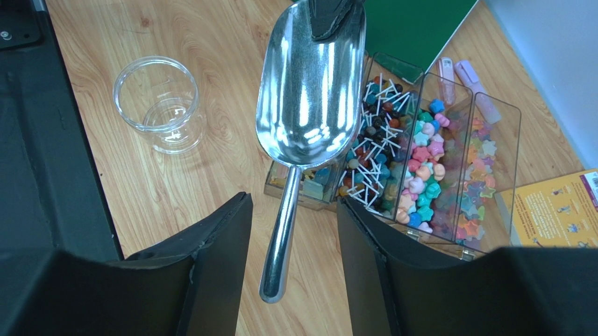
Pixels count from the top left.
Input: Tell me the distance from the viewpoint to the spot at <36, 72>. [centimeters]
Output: approximately 39.2 centimetres
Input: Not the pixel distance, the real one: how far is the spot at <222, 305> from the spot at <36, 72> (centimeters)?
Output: approximately 46.8 centimetres
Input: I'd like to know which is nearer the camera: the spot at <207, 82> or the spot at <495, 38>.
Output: the spot at <207, 82>
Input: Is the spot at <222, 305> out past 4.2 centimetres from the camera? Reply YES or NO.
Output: YES
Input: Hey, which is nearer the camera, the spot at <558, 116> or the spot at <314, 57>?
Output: the spot at <314, 57>
